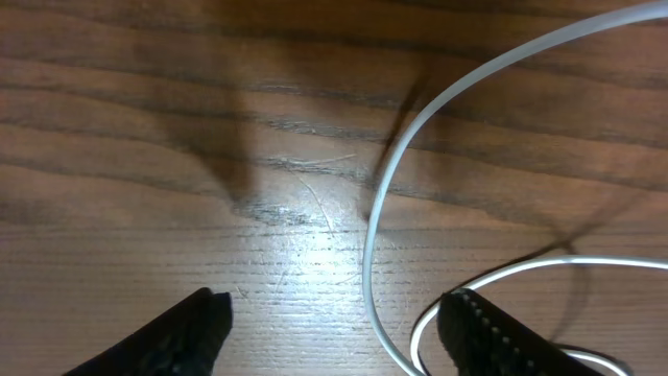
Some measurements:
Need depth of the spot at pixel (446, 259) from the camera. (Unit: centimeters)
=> ~13.0 centimeters.
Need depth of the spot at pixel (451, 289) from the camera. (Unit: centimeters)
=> ~13.7 centimeters.
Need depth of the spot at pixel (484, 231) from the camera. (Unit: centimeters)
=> ~12.5 centimeters.
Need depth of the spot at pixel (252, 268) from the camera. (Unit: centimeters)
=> ~13.0 centimeters.
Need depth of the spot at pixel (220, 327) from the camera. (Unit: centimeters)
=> ~10.2 centimeters.
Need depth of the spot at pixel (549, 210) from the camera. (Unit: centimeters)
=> ~12.2 centimeters.
